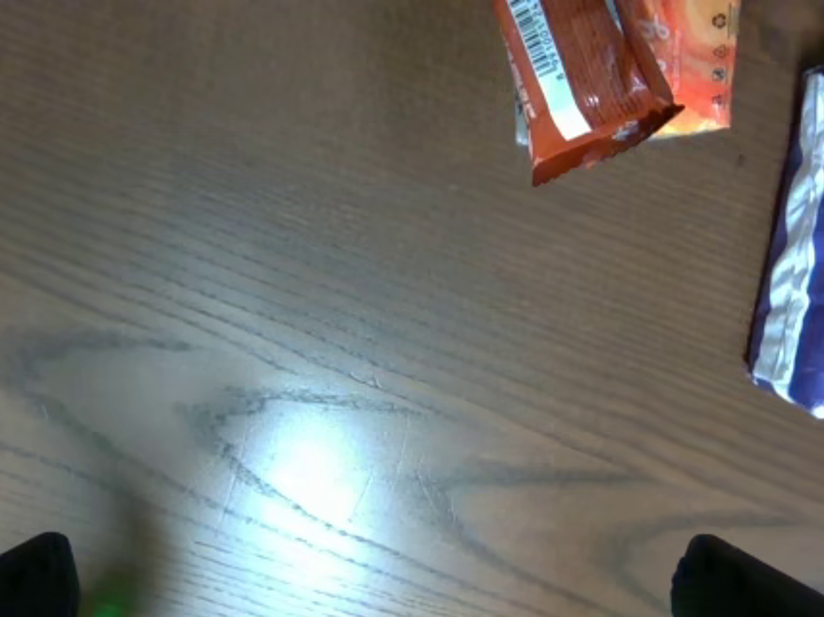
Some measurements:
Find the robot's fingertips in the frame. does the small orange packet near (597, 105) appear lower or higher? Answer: higher
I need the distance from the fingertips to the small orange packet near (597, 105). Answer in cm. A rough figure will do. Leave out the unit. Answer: 17
